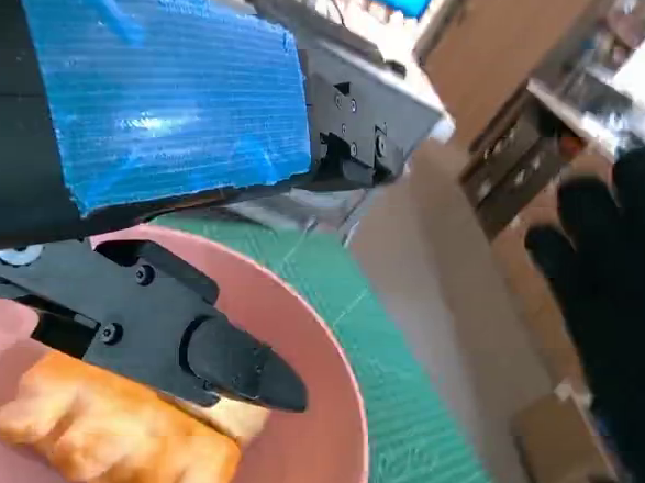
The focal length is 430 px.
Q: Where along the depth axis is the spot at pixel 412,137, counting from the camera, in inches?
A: It's roughly 35.3 in from the lens.
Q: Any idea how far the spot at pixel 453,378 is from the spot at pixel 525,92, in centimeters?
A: I get 247.7 cm.
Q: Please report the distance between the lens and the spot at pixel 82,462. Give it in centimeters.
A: 19.1 cm from the camera.
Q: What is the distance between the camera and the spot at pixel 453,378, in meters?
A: 1.684 m from the camera.
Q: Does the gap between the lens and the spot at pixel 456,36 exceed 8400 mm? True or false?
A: False
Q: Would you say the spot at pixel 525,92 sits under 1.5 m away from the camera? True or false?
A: False
